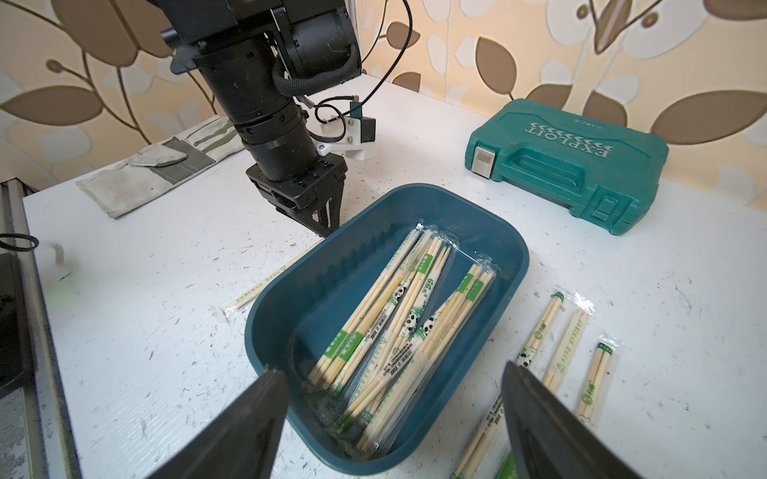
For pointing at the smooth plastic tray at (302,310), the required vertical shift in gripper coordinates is down.
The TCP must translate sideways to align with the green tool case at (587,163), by 0.271 meters right.
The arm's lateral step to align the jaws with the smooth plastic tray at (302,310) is 0.090 meters left.
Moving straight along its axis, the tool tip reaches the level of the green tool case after 0.312 meters.
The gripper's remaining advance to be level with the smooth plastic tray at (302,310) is 0.151 meters.
